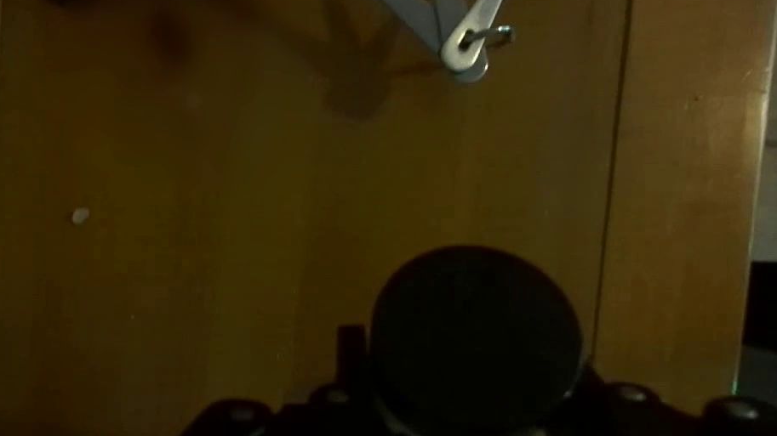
Input: how wide the round black cap at [473, 325] is?
1) 0.094 m
2) 0.043 m
Output: 2) 0.043 m
Input: How far is the round black cap at [473, 325] from me, looking through this camera?
1) 0.062 m
2) 0.132 m
3) 0.281 m
4) 0.597 m
Output: 2) 0.132 m
